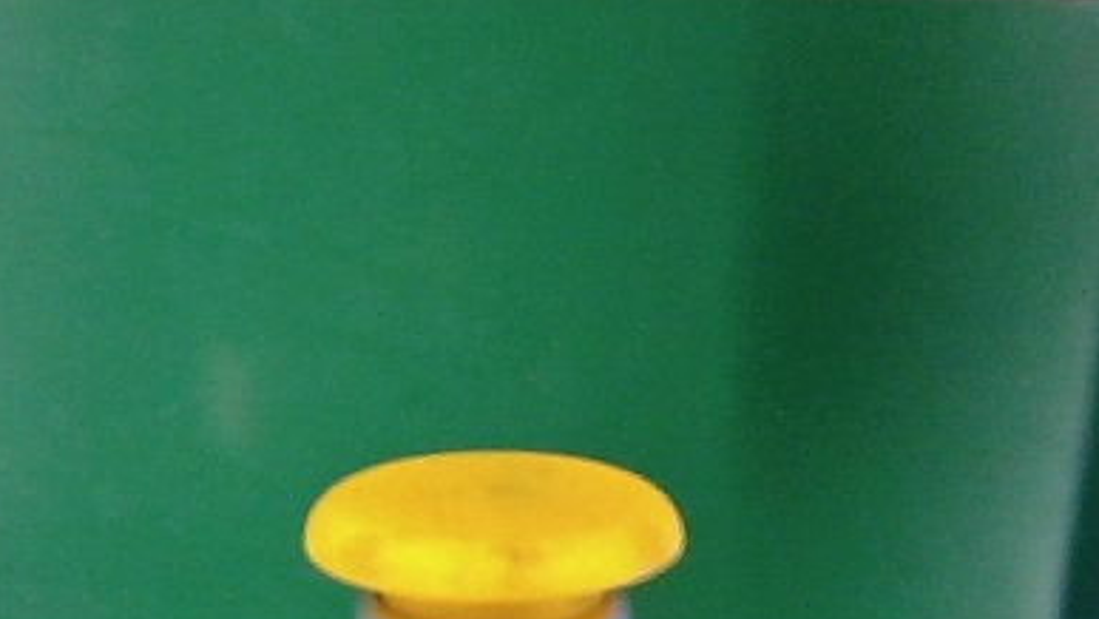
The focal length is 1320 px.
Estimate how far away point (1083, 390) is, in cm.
27.8
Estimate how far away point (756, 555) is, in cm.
28.2
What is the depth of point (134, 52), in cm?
26.1
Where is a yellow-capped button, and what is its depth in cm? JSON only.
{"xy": [501, 546], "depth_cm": 14.8}
